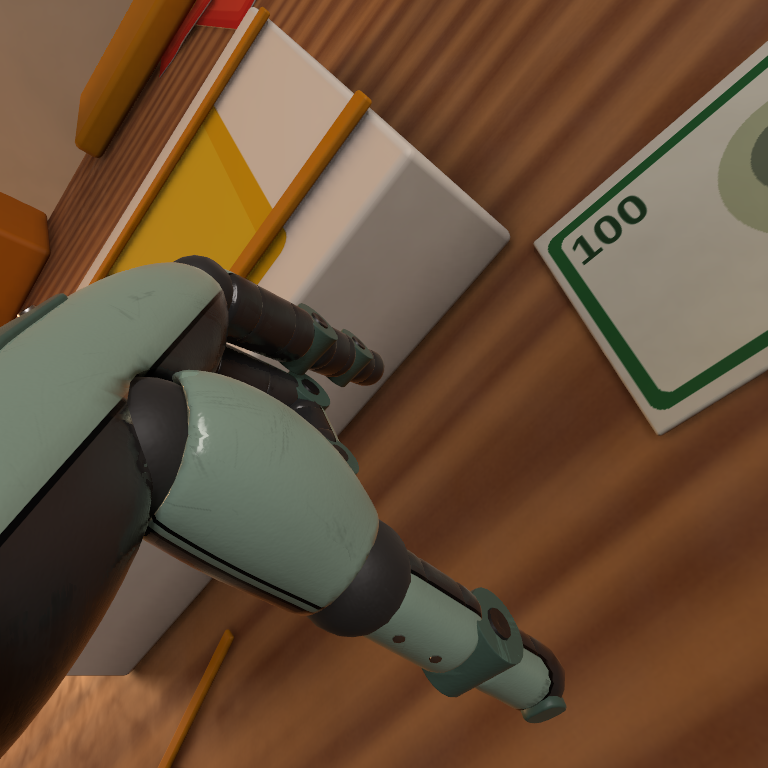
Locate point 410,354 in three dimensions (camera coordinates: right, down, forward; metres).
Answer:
(0.016, -0.018, 0.370)

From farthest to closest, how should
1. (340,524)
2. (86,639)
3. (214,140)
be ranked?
(214,140)
(340,524)
(86,639)

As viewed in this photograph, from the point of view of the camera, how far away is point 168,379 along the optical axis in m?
0.086

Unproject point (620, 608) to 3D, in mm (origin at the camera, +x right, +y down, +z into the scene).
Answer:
(93, 89, 239)

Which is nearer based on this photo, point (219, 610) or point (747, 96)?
point (747, 96)

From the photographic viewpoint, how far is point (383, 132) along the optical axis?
302 mm

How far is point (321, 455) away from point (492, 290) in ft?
0.890

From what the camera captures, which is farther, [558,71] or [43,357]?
[558,71]

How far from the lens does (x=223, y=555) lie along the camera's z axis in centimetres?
7.9

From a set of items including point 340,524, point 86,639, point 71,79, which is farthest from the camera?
point 71,79

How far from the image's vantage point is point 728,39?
286 millimetres

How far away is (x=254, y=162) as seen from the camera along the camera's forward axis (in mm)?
401

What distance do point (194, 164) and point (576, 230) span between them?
31.9cm

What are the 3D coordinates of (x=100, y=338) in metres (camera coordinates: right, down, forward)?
(-0.036, -0.006, 0.078)

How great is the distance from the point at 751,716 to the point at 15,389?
236 mm

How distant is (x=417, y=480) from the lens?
1.095 feet

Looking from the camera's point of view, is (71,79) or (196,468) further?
(71,79)

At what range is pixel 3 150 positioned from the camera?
1.687 metres

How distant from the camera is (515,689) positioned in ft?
0.359

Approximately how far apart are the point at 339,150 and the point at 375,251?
0.209 feet

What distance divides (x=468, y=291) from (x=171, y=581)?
0.282 m

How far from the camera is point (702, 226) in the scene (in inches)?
10.33

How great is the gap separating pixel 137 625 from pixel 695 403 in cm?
39.7
